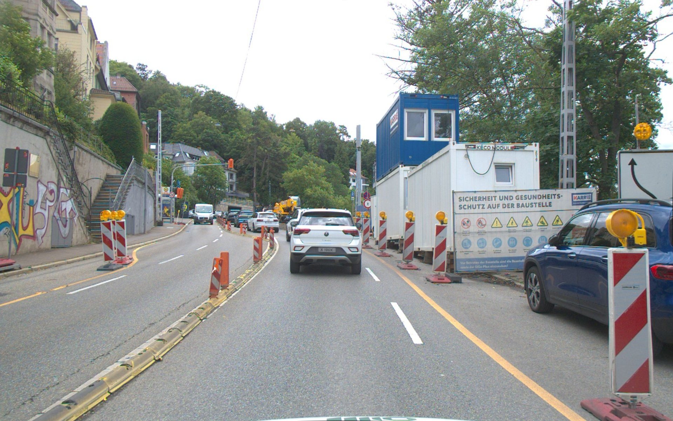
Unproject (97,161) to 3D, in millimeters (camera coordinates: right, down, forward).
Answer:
(-13039, -2308, 30174)

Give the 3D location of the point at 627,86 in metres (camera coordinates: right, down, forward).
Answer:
(9.12, -3.68, 18.08)

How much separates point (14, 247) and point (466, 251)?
1386 cm

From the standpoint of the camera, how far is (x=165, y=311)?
869cm

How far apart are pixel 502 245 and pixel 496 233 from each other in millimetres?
305

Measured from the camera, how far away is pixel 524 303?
979 cm

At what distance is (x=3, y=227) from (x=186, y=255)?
18.3 ft

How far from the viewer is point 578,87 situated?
18491 millimetres

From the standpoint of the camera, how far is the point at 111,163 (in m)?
34.2

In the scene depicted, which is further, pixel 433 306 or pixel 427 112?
pixel 427 112

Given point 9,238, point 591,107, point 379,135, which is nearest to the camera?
point 9,238

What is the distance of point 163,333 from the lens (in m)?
7.05

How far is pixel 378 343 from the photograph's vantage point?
21.6ft

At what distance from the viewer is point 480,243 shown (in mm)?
13058

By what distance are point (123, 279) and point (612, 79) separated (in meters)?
16.1

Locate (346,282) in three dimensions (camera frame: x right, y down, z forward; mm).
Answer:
(106, 1556, 12227)

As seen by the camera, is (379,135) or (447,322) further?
(379,135)

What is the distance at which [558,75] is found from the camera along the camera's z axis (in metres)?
18.5

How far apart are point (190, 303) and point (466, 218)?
21.7 ft

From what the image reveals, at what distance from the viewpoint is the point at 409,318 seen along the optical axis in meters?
8.28

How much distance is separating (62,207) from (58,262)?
16.5ft

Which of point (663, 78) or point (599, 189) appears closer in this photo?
point (599, 189)

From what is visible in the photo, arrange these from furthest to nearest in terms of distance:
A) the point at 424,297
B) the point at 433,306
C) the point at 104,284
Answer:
the point at 104,284 → the point at 424,297 → the point at 433,306
